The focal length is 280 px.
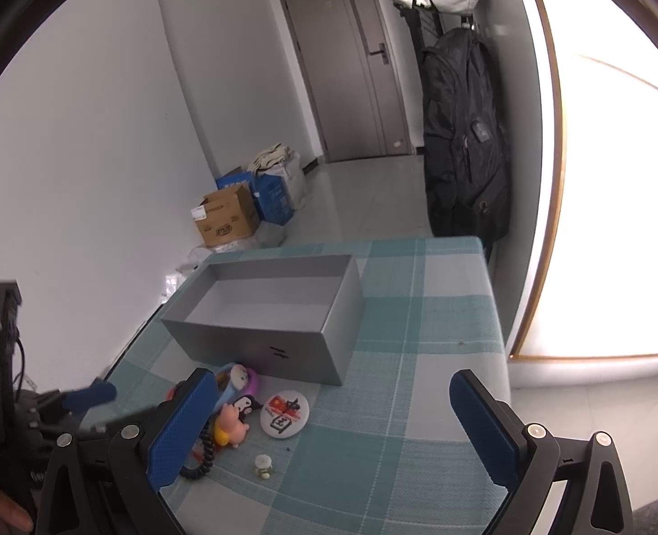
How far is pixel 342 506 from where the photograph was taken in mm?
124

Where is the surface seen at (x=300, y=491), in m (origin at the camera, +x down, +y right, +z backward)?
(0.146, -0.020, -0.138)

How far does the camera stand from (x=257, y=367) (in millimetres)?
226

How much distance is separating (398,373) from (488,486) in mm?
114

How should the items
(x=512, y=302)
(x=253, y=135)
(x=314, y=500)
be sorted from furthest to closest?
1. (x=253, y=135)
2. (x=512, y=302)
3. (x=314, y=500)

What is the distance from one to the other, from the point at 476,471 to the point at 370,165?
92.66 inches

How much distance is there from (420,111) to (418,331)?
2.398 meters

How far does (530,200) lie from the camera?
0.313 metres

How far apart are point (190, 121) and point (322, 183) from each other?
1144 millimetres

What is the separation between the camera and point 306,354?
191 mm

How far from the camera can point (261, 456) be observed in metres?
0.157

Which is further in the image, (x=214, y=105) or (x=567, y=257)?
(x=214, y=105)

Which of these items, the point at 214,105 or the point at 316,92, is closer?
the point at 214,105

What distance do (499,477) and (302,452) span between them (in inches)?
5.83

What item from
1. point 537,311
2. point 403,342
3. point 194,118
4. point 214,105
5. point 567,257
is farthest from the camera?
point 214,105

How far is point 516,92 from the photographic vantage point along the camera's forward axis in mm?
269

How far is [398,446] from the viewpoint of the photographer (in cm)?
15.1

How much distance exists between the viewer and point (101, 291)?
2.663ft

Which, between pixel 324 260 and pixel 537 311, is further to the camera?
pixel 537 311

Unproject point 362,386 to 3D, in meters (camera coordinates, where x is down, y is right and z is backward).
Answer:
(0.092, 0.026, -0.200)

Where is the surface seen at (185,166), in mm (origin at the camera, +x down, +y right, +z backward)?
(-514, -711, -1184)

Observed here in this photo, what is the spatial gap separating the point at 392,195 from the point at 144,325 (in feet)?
4.857

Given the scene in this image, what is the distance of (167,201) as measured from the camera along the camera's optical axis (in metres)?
1.109
